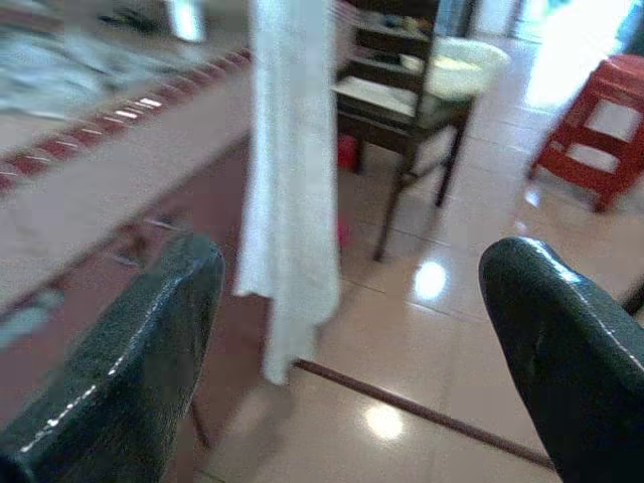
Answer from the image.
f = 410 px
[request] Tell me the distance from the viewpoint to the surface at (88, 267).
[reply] ~336 mm
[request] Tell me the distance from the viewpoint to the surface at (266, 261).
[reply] ~564 mm
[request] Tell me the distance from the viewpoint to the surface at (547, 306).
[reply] ~75 mm
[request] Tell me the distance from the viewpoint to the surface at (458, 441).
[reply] ~841 mm
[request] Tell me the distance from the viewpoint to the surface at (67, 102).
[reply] ~290 mm
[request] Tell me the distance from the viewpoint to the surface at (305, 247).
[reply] ~602 mm
